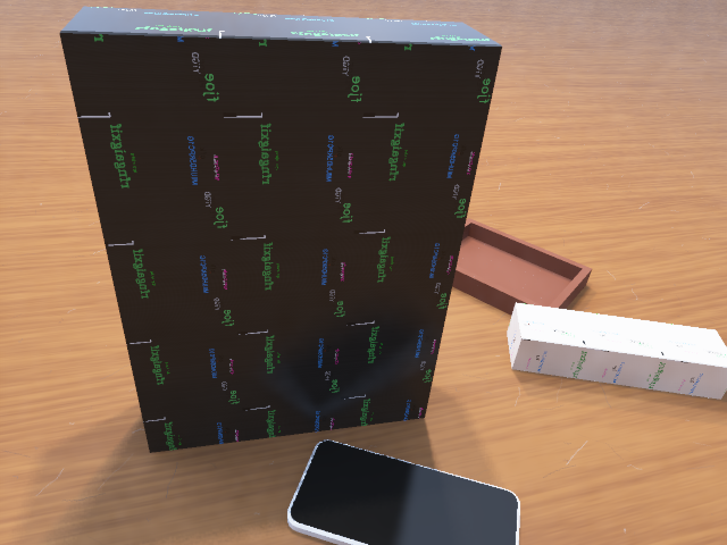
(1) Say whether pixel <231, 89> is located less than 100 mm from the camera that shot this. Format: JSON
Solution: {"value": false}
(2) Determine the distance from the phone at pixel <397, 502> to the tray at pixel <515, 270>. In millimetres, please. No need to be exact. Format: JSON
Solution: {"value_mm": 326}
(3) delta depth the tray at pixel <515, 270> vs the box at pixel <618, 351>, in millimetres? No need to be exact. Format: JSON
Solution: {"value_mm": 151}
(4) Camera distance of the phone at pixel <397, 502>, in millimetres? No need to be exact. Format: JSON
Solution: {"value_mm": 364}
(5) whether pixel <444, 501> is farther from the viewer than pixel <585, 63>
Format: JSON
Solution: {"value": false}
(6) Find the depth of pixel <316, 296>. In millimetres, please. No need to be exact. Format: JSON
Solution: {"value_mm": 343}
